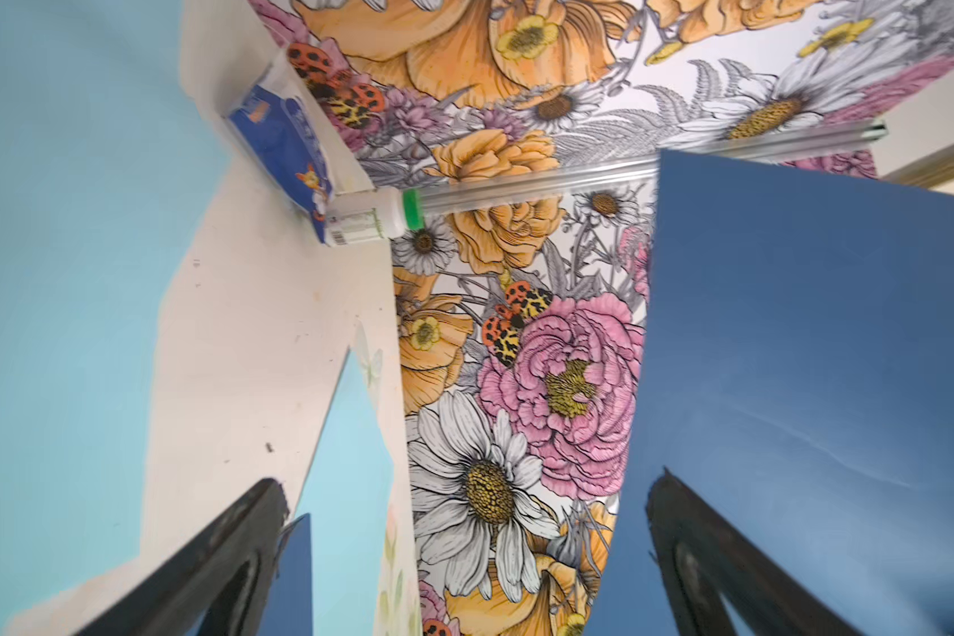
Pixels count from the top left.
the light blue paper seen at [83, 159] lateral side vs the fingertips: left
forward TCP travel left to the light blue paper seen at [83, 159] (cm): 11
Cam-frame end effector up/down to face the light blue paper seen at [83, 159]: up
